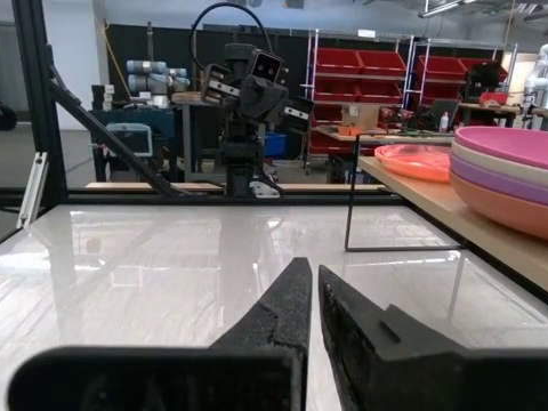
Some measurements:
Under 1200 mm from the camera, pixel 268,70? yep
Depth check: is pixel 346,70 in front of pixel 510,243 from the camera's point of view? nope
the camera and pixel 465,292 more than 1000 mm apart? nope
